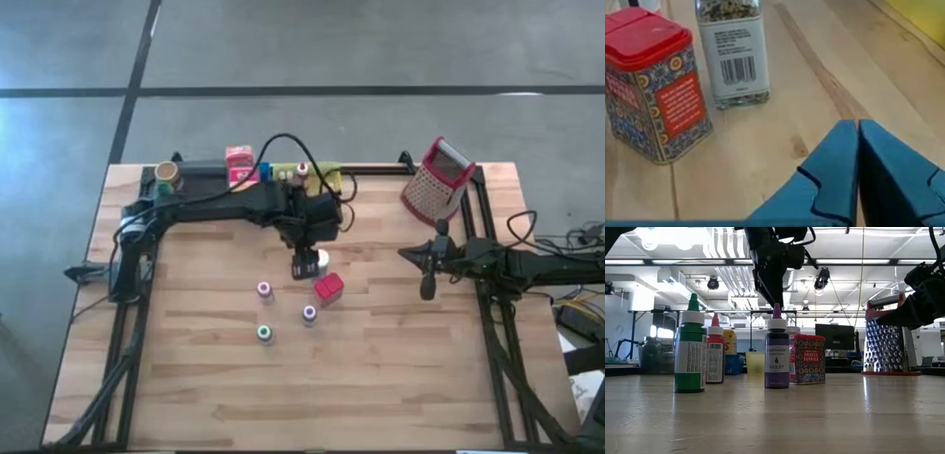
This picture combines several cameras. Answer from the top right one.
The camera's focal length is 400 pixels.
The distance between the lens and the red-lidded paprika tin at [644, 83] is 22.1 cm.
